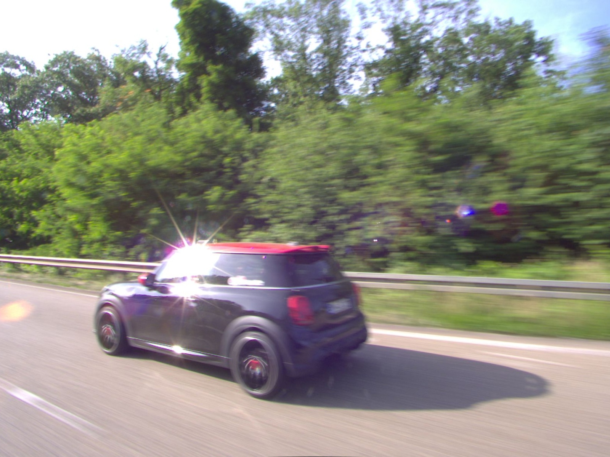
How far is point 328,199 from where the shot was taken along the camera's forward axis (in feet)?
41.4

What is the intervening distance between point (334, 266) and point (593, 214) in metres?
9.55

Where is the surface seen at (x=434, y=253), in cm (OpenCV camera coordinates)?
(395, 74, 1136)

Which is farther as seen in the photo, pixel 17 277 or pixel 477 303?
pixel 17 277

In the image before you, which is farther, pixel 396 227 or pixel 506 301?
pixel 396 227

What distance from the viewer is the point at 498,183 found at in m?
11.1

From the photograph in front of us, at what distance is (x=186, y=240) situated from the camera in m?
15.8

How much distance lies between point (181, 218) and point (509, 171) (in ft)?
40.2

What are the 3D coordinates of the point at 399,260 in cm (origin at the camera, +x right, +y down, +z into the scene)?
(301, 98, 1187)

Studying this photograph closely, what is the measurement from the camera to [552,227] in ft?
35.5

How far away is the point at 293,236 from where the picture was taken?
43.6ft

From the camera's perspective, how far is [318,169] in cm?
1341

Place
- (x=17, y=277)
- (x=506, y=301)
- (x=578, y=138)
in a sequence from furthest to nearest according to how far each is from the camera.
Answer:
1. (x=17, y=277)
2. (x=578, y=138)
3. (x=506, y=301)

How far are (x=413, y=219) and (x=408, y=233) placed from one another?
450 millimetres

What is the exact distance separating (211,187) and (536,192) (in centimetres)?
1216

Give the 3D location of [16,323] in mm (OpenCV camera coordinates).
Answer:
(-5042, 1593, 6622)

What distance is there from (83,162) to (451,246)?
1624cm

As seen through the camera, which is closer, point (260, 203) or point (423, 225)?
point (423, 225)

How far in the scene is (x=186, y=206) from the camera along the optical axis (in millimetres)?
16118

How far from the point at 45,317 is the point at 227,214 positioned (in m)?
8.81

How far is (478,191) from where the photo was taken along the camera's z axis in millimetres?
11297

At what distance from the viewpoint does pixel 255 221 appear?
16.3m

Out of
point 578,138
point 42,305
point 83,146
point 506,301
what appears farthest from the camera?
point 83,146
